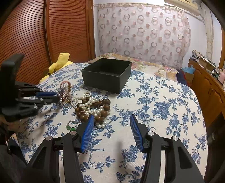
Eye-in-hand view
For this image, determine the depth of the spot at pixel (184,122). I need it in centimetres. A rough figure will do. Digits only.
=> 16
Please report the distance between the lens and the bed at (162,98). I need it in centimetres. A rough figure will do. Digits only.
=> 23
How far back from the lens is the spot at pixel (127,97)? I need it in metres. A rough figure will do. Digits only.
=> 0.24
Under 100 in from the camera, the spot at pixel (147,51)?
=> yep
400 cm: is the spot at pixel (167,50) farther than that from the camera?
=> nope
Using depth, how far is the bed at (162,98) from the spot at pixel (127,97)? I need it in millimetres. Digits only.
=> 105
